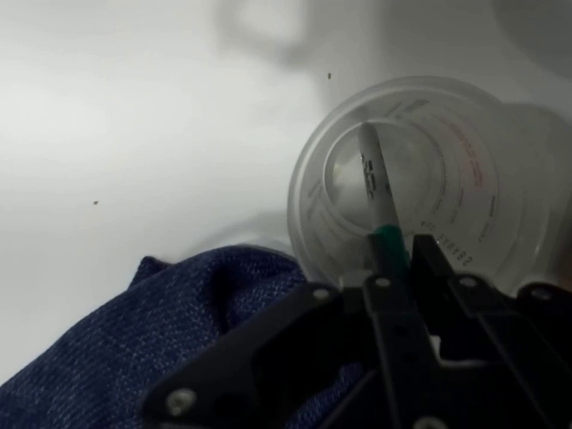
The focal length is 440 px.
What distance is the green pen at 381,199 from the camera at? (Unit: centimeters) 19.0
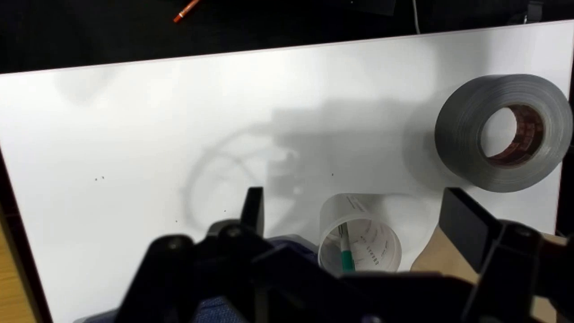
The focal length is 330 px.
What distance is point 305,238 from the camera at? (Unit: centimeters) 47.7
